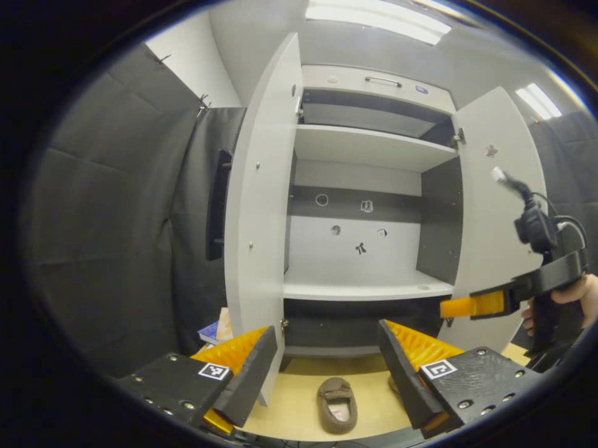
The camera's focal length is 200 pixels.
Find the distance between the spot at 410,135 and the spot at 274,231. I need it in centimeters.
Roughly 78.7 cm.
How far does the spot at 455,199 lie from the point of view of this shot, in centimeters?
Roughly 46.0 cm.
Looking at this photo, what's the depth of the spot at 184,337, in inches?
Roughly 28.9 in.
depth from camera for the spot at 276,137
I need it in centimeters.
Roughly 29.1 cm.
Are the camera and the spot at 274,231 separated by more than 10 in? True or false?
True.
